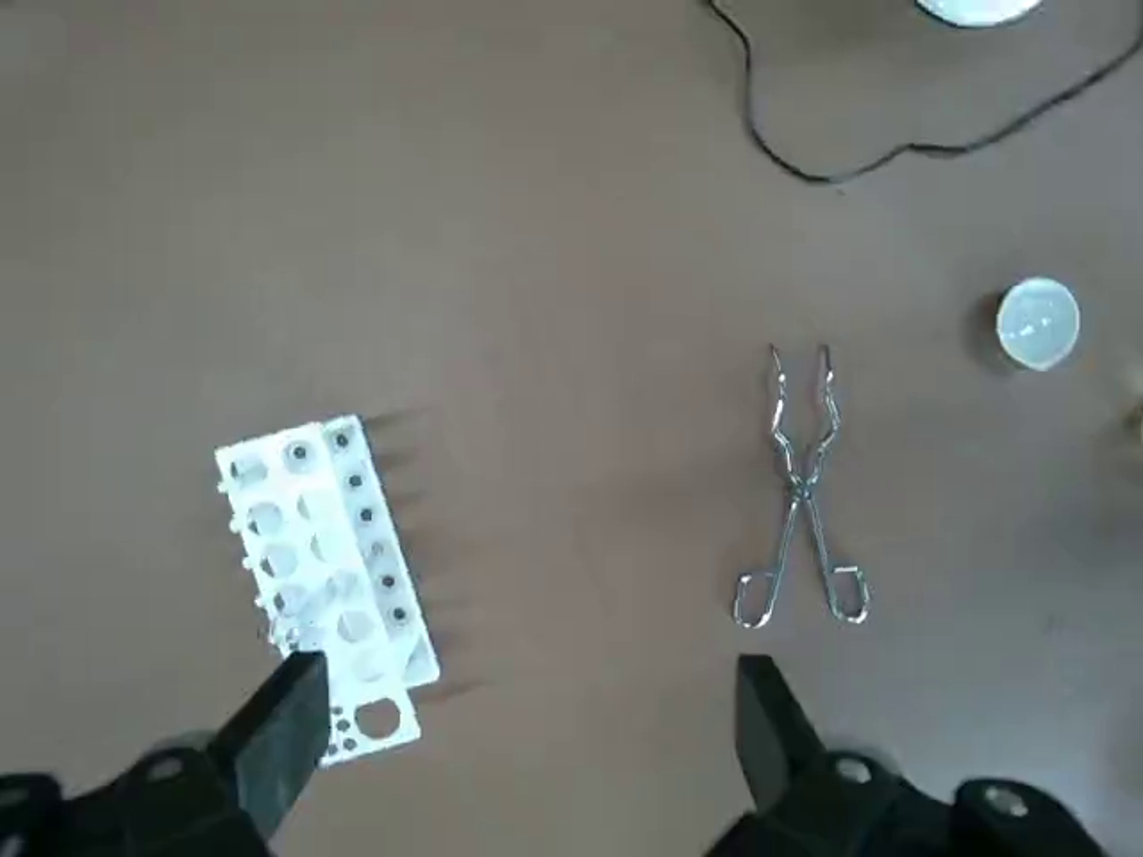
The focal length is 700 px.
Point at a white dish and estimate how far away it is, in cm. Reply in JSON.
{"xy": [1038, 320], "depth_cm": 52.9}
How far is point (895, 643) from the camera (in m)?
0.571
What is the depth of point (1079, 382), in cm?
55.5
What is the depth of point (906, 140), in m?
0.530
